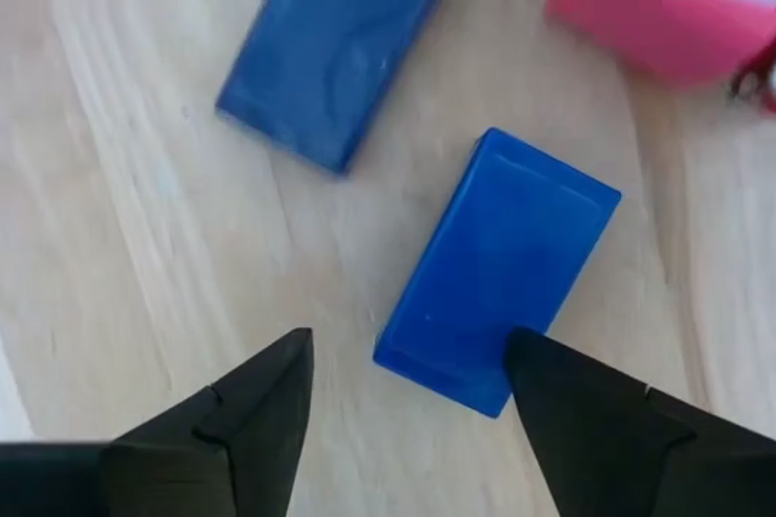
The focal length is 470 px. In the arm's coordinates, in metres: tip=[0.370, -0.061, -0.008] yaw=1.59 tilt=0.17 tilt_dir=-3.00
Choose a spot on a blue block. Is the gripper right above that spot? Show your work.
Blue block: at (496, 270)
Where the gripper would land: (410, 343)
Gap right in the picture ~ 0.017 m
Gap up in the picture ~ 0.020 m
Picture right, in the arm's axes = (cos(yaw), sin(yaw)) = (cos(1.59), sin(1.59)) = (-0.019, 1.000)
Picture up, in the arm's axes = (-sin(yaw), cos(yaw)) = (-1.000, -0.019)
Move = gap right * picture right + gap up * picture up = 0.017 * (-0.019, 1.000) + 0.020 * (-1.000, -0.019) = (-0.020, 0.017) m
Target = tip + move = (0.370, -0.061) + (-0.020, 0.017) = (0.350, -0.044) m
Distance to move = sqrt((-0.020)**2 + 0.017**2) = 0.026 m
Lined up (within 0.02 m)? 0.026 >= 0.02, so no
